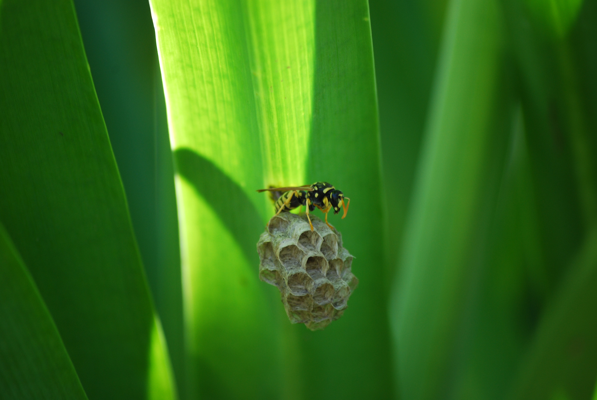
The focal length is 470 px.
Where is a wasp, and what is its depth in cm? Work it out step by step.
Position in the image: (309, 199)
Edges: (257, 190), (349, 202)
Span in pixels = sqrt((349 - 257)^2 + (202 - 190)^2) = 93 px
True span: about 1.8 cm
Distance = focal length * true span / span in pixels = 470 * 1.8 / 93 = 9.1 cm
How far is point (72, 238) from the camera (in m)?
0.09
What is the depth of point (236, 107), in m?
0.09
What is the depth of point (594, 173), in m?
0.12
